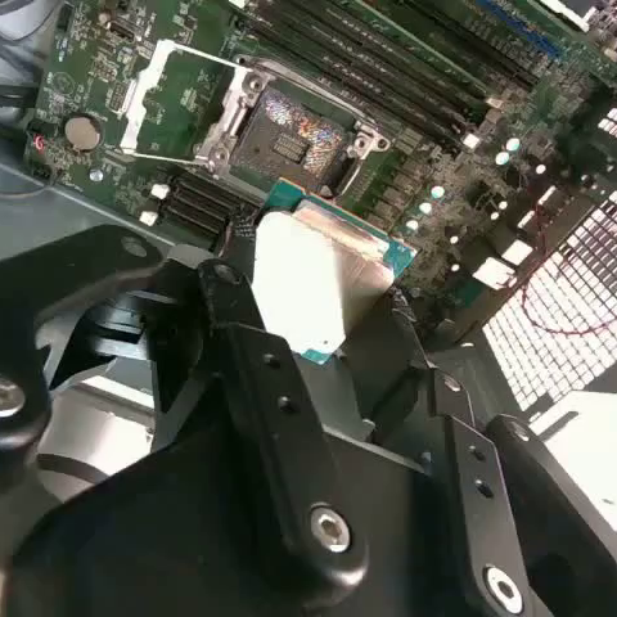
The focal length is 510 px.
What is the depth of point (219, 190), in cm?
32.2
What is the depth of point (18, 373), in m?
0.07
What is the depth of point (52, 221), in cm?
29.7
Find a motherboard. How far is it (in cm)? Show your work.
Position in the image: (415, 115)
Edge pixels: (26, 151), (559, 151)
Size in the image = 559 - 26 = 533 px
Real size ≈ 32.3 cm
Distance from the camera = focal length * real size / size in the image = 510 * 32.3 / 533 = 30.9 cm
